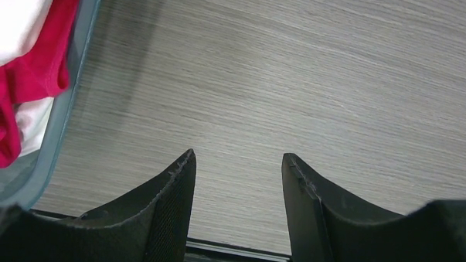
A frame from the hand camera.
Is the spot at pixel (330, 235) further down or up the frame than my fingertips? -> down
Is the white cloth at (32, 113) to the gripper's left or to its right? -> left
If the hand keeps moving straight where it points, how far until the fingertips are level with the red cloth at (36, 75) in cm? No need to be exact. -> 7 centimetres
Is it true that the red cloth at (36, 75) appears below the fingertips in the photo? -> no
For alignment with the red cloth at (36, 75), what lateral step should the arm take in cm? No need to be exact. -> left 13 centimetres
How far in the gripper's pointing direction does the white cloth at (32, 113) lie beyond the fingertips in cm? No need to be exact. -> 7 centimetres
